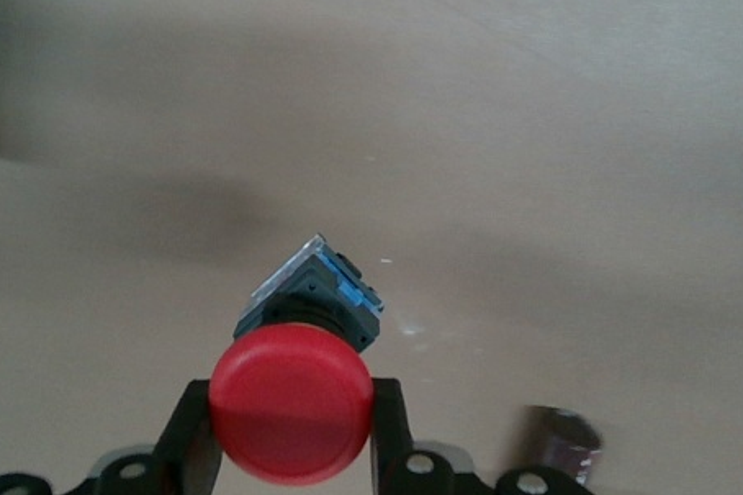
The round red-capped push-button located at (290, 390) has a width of 4 centimetres.
